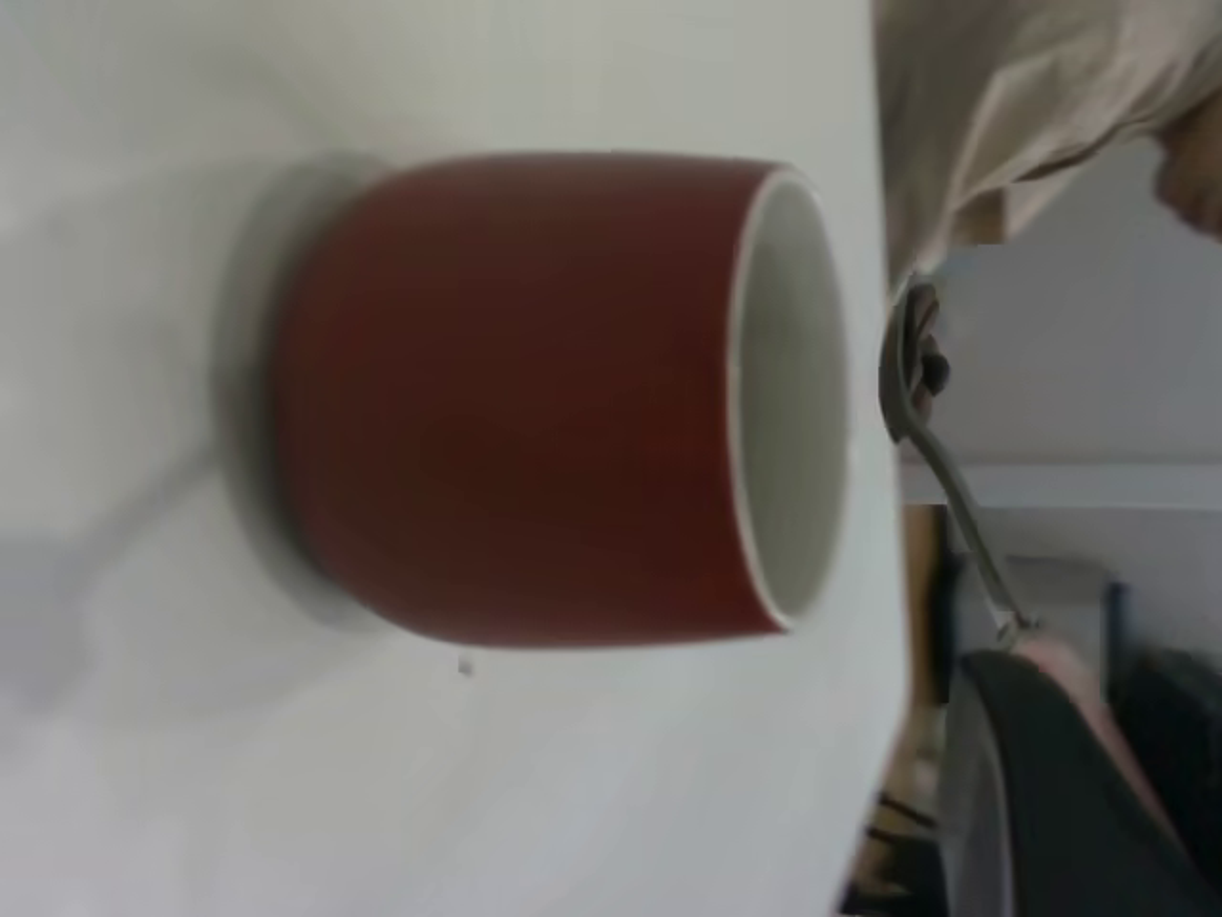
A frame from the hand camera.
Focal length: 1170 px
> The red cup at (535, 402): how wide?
Probably around 11.8 centimetres.
